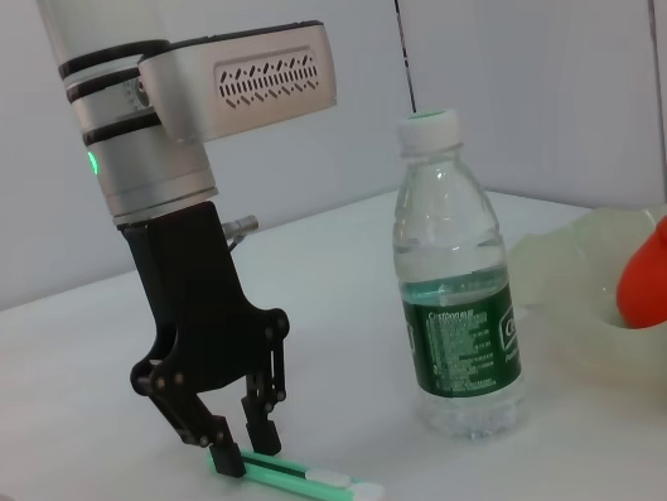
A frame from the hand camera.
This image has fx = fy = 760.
How far does the point at (569, 234) lie from the point of view of this shot? In inches, please. -> 22.0 in
Report the depth value at the green art knife at (300, 483). In inches, please. -> 15.7 in
Along the viewing direction, how far away is the point at (415, 37)? In inches, please. -> 38.8 in
How far from the camera would you say the point at (155, 126) is? In inches, please. -> 13.9 in
nearer the camera? the point at (356, 38) or the point at (11, 124) -> the point at (11, 124)
